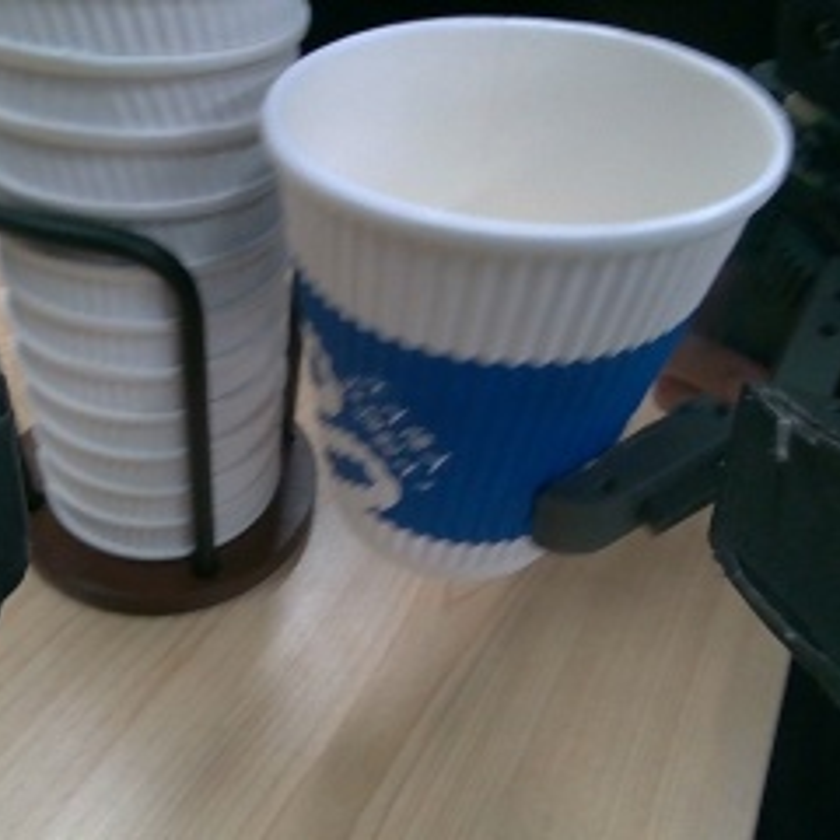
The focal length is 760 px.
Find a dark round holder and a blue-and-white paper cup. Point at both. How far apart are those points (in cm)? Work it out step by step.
Dark round holder: at (148, 586), depth ~ 23.2 cm
Blue-and-white paper cup: at (530, 166), depth ~ 15.6 cm
Offset across the image ~ 14.1 cm
Depth offset = 23.2 - 15.6 = 7.6 cm
Distance = sqrt(offset across the image**2 + depth offset**2) = sqrt(14.1**2 + 7.6**2) = 16.0 cm
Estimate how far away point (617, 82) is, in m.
0.14
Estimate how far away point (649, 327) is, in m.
0.11
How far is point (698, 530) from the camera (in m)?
0.28
